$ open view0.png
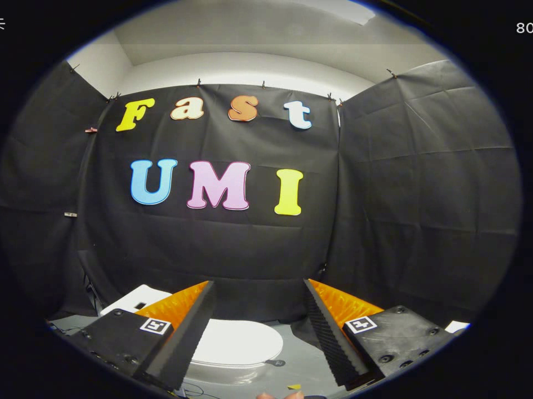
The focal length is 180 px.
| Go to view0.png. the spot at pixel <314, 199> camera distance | 110.5 cm. |
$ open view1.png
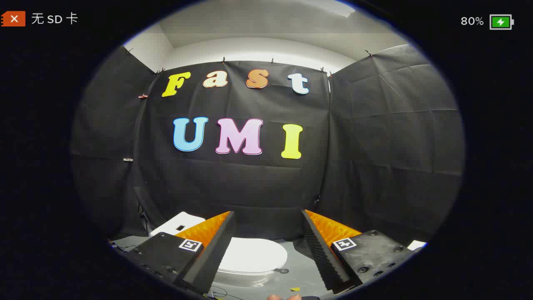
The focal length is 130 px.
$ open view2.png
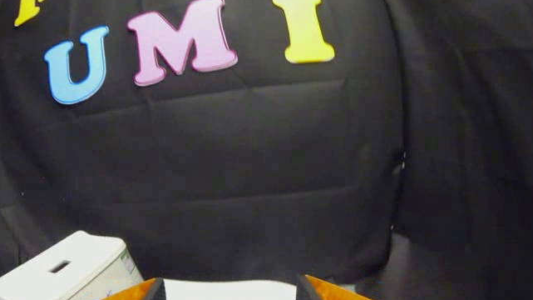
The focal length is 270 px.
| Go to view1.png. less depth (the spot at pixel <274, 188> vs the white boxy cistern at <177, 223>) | The white boxy cistern at <177, 223>. |
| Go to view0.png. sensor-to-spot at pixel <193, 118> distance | 102.1 cm. |
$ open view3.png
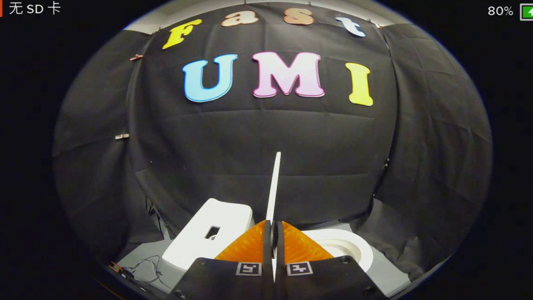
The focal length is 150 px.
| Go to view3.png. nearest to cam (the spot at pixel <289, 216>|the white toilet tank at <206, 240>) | The white toilet tank at <206, 240>. |
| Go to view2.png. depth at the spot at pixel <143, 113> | 87.7 cm. |
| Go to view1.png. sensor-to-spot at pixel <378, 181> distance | 61.1 cm. |
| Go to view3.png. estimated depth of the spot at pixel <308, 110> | 75.2 cm. |
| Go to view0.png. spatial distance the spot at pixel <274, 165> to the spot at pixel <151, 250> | 101.2 cm. |
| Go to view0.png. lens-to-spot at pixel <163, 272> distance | 93.2 cm. |
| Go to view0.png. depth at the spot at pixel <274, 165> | 108.3 cm. |
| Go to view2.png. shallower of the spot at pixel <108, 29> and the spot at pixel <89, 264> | The spot at pixel <89, 264>. |
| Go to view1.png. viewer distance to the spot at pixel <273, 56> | 107.4 cm. |
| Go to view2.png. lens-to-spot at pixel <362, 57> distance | 86.6 cm. |
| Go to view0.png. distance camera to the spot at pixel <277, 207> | 106.6 cm. |
